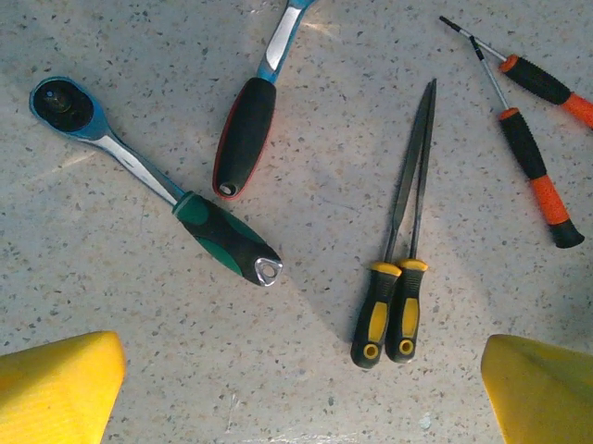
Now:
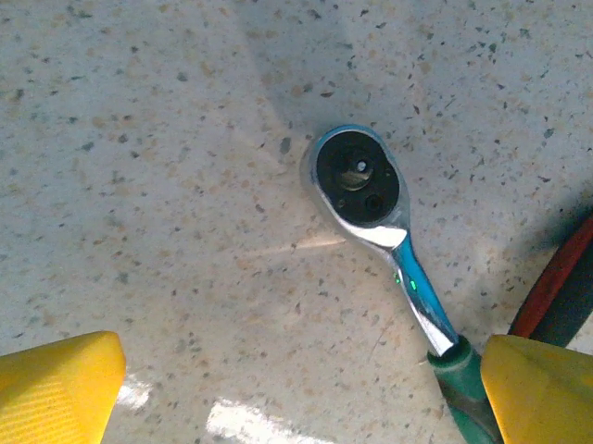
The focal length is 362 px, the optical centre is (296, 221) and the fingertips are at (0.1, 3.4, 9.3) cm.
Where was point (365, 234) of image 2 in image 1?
[79, 137]
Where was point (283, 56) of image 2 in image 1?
[12, 55]
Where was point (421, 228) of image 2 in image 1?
[141, 132]
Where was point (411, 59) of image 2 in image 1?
[94, 34]
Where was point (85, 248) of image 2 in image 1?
out of view
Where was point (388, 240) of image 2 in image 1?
[96, 137]
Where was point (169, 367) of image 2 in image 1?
[1, 271]
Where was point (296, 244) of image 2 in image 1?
[61, 165]
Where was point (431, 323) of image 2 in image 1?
[155, 185]
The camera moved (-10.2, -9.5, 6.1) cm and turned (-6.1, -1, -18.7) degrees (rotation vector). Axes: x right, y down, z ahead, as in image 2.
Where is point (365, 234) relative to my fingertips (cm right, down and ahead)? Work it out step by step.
Match in image 1: (79, 137)
Lens distortion: small
Without the rotation = (79, 137) rotated by (6.1, 1, 18.7) degrees = (124, 30)
Parallax in x = 124 - 365 = -241 px
Pixels from centre = 124 - 296 = -172 px
Depth = (focal length * move right - pixels from centre * move ahead) / parallax = (362 * (-10.2) - (-172) * 6.1) / (-241) = (-3692.4 - (-1049.2)) / (-241) = -2643.2 / (-241) = 11.0 cm
Right of the camera = (x - centre x) * depth / focal length = (365 - 296) * 11.0 / 362 = 2.1 cm
Down from the camera = (y - centre y) * depth / focal length = (234 - 221) * 11.0 / 362 = 0.4 cm
Offset = (right, down, depth) - fingertips = (2.1, 0.4, 11.0) - (0.1, 3.4, 9.3) = (2.0, -3.0, 1.7) cm
Between the fingers? no
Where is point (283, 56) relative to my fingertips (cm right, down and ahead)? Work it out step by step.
Match in image 1: (12, 55)
Lens distortion: small
Without the rotation = (12, 55) rotated by (6.1, 1, 18.7) degrees = (81, -80)
Parallax in x = 81 - 283 = -202 px
Pixels from centre = 81 - 296 = -215 px
Depth = (focal length * move right - pixels from centre * move ahead) / parallax = (362 * (-10.2) - (-215) * 6.1) / (-202) = (-3692.4 - (-1311.5)) / (-202) = -2380.9 / (-202) = 11.8 cm
Right of the camera = (x - centre x) * depth / focal length = (283 - 296) * 11.8 / 362 = -0.4 cm
Down from the camera = (y - centre y) * depth / focal length = (56 - 221) * 11.8 / 362 = -5.4 cm
Offset = (right, down, depth) - fingertips = (-0.4, -5.4, 11.8) - (0.1, 3.4, 9.3) = (-0.5, -8.8, 2.5) cm
Between the fingers? no
